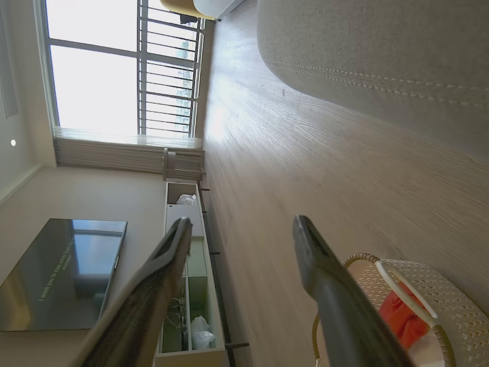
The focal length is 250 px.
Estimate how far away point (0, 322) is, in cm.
150.5
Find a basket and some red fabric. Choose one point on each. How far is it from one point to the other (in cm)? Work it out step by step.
Basket: at (463, 329), depth ~ 29.8 cm
Red fabric: at (409, 328), depth ~ 42.0 cm
Offset across the image ~ 6.6 cm
Depth offset = 42.0 - 29.8 = 12.2 cm
Distance = sqrt(offset across the image**2 + depth offset**2) = sqrt(6.6**2 + 12.2**2) = 13.9 cm
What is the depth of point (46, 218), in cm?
255.6
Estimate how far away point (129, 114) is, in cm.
364.4
